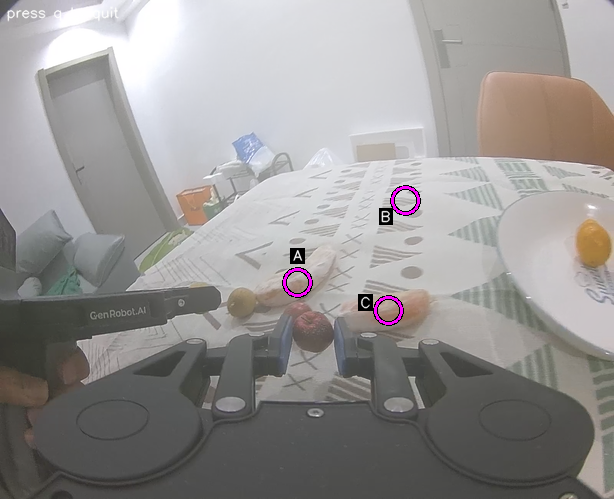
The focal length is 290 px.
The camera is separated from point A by 0.240 m.
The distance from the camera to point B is 0.327 m.
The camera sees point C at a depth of 0.186 m.
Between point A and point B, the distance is 0.174 m.
